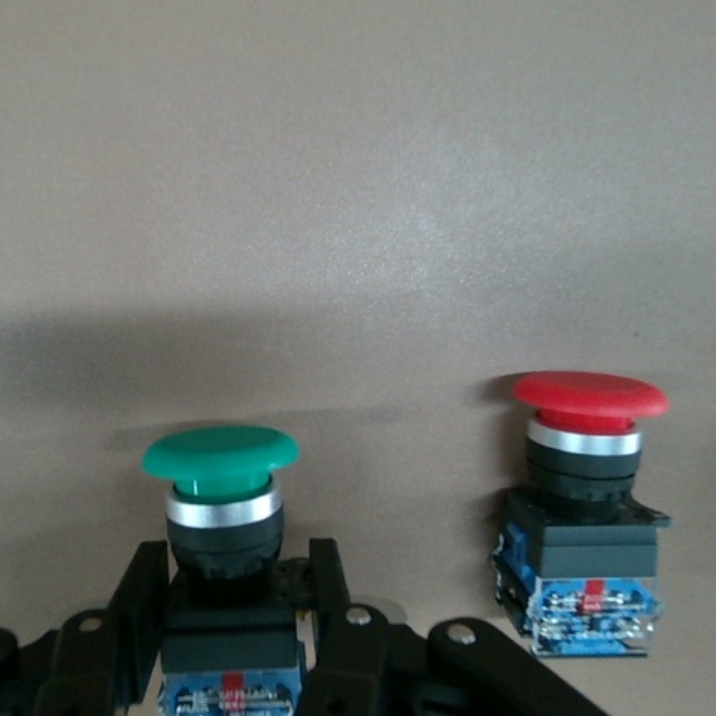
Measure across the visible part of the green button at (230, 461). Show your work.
Real span ≈ 3.8 cm
Edge pixels: (142, 461), (294, 461)
Span in pixels = 294 - 142 = 152 px
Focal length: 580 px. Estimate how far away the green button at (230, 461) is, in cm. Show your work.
Distance from the camera = focal length * real span / span in pixels = 580 * 3.8 / 152 = 14.5 cm
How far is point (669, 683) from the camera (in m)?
0.19
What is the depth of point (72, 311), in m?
0.17
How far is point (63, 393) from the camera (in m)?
0.18
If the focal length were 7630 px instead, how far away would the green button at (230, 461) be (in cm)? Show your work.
Distance from the camera = focal length * real span / span in pixels = 7630 * 3.8 / 152 = 190.8 cm
